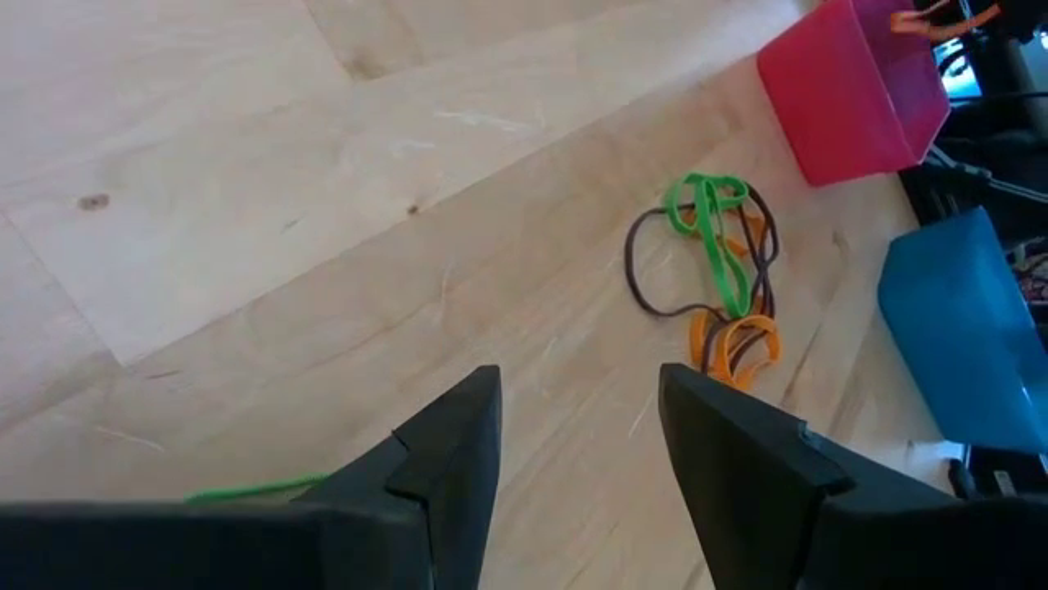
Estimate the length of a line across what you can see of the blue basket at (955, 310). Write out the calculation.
True size ≈ 19.3 cm
Edges: (921, 230), (1014, 450)
Size in pixels = sqrt((1014 - 921)^2 + (450 - 230)^2) = 239 px
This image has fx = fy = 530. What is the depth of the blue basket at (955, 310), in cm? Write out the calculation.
Distance from the camera = focal length * true size / size in pixels = 530 * 19.3 / 239 = 42.8 cm
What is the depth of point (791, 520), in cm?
6.2
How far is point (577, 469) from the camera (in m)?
0.20
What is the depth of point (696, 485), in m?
0.09
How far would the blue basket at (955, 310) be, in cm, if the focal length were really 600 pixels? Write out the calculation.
Distance from the camera = focal length * true size / size in pixels = 600 * 19.3 / 239 = 48.5 cm
